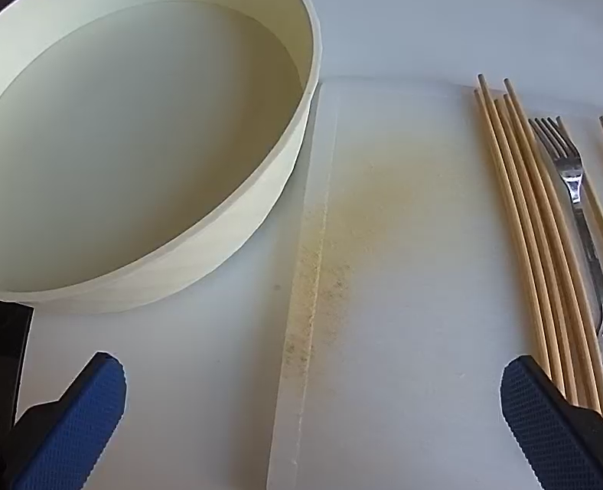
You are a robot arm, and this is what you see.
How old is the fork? Can't tell from the photo.
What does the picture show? It shows a cream basin, a stained whitish board, several thin wooden sticks and a metal fork on a pale surface, with blue gripper fingers at the lower edges.
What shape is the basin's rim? The rim is rounded.
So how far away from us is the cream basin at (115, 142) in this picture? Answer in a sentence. I'd say 28.5 cm.
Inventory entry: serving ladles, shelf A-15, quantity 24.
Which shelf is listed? The listed shelf is A-15.
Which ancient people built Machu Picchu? The Inca built Machu Picchu.
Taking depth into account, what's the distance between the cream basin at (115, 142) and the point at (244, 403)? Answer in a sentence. I'd say 18.1 cm.
